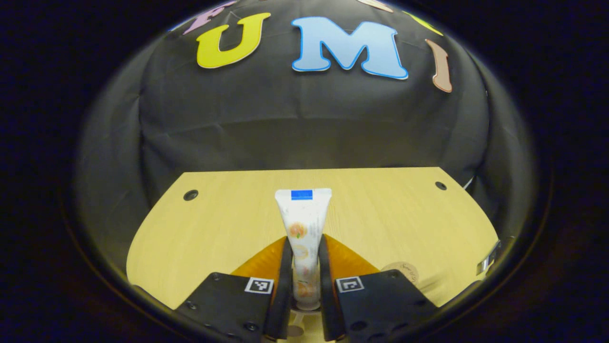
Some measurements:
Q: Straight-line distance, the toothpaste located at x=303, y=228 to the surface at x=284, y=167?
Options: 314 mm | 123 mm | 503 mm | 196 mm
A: 503 mm
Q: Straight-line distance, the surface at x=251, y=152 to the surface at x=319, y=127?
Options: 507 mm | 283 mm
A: 283 mm
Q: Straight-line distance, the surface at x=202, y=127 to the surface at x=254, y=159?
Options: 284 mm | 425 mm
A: 284 mm
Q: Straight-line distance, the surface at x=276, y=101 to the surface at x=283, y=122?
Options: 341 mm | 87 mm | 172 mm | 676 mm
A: 87 mm
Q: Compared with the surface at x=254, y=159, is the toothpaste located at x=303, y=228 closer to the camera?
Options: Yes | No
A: Yes
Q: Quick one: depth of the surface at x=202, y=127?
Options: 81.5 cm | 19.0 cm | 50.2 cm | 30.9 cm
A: 50.2 cm
